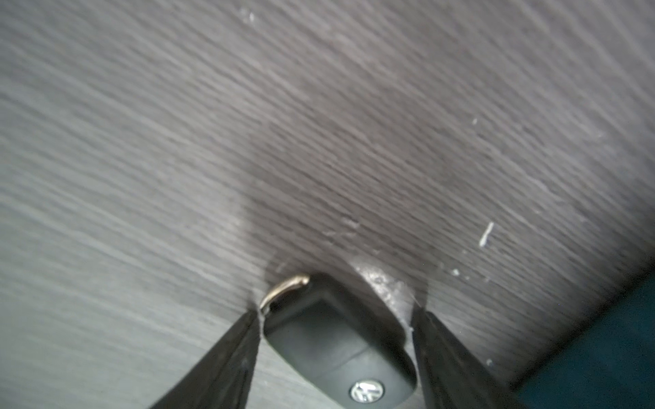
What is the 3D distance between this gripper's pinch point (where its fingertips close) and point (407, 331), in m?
0.032

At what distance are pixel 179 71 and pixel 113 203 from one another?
0.154 ft

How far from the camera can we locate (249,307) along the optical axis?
91 millimetres

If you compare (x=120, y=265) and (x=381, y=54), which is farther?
(x=120, y=265)

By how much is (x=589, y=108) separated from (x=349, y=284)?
9.3 centimetres

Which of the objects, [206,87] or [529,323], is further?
[529,323]

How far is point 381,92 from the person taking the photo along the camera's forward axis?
0.216 feet

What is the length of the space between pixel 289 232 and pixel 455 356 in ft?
0.202

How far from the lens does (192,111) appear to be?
6.6 centimetres

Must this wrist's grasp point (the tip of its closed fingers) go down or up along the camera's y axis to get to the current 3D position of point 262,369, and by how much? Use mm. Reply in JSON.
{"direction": "down", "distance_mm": 22}

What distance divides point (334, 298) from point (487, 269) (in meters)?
0.060

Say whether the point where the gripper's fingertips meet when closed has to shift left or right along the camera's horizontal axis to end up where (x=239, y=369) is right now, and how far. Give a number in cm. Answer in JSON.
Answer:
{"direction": "left", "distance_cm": 3.3}

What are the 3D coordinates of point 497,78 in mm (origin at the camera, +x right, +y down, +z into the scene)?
(47, -32, 66)

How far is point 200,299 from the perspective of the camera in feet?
0.293

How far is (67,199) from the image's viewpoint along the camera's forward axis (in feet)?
0.243

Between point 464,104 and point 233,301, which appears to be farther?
point 233,301

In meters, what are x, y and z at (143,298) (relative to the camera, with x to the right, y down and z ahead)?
(-0.073, 0.036, 0.088)

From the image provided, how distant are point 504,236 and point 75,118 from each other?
0.143 metres

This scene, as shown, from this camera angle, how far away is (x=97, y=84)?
63 millimetres

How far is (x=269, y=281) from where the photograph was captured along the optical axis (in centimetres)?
8.7

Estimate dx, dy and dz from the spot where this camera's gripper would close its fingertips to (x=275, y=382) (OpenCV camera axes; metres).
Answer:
(-0.027, 0.030, 0.011)

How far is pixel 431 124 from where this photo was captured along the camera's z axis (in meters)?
0.070

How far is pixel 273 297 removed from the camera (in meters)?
0.088

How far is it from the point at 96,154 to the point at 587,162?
156 millimetres

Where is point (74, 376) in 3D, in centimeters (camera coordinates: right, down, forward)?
(-11.4, 7.4, 10.1)
